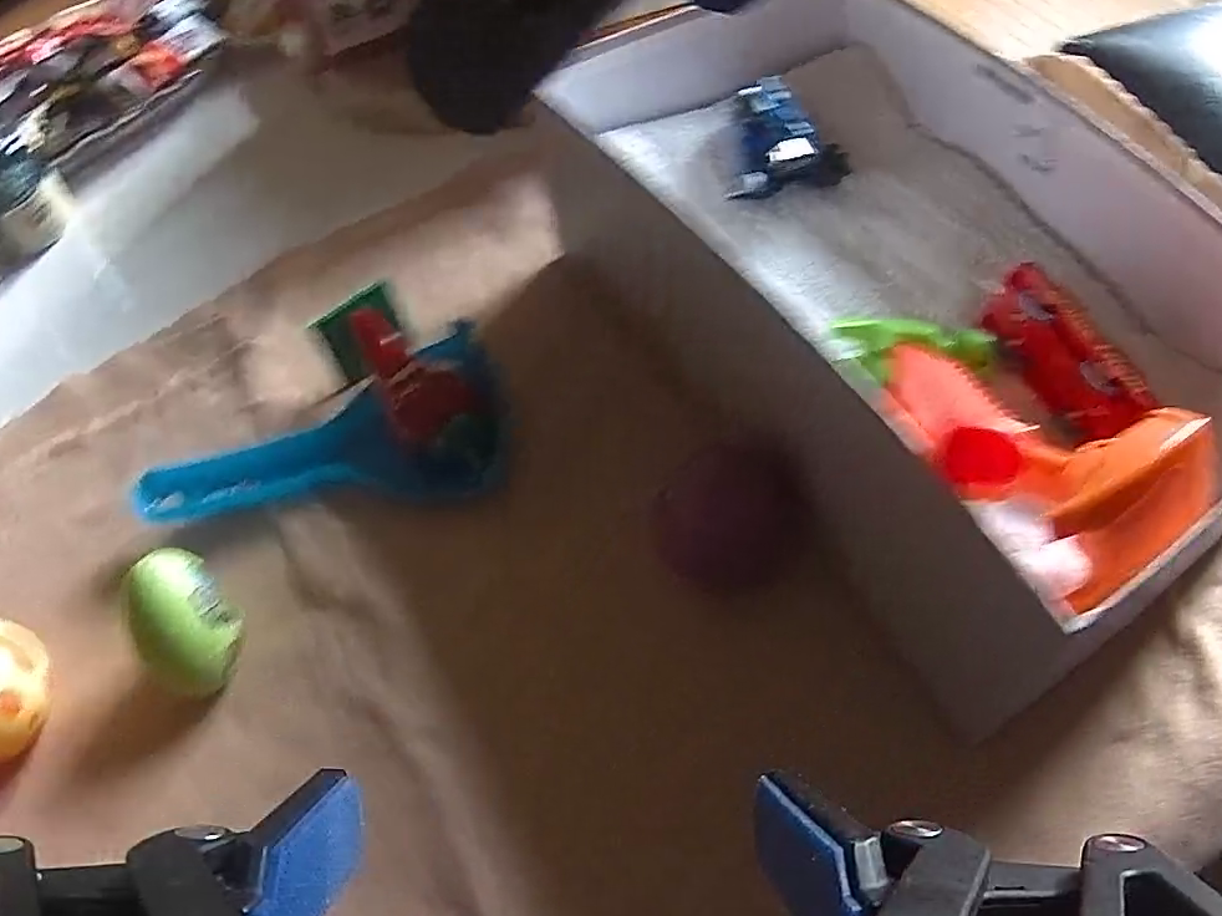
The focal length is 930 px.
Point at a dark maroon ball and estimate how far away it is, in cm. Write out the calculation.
Location: (727, 522)
Edges: (671, 570), (796, 465)
Size in the image = sqrt((796 - 671)**2 + (570 - 465)**2) = 163 px
Actual size ~ 6.3 cm
Depth = focal length * actual size / size in the image = 930 * 6.3 / 163 = 35.9 cm
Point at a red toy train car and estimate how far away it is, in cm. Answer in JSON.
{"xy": [1063, 341], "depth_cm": 32.5}
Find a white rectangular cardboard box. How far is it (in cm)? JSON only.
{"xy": [994, 658], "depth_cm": 27.1}
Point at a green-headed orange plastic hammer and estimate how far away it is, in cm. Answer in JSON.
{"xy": [926, 372], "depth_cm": 29.5}
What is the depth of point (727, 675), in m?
0.35
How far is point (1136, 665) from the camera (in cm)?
32.4
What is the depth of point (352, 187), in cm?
53.3
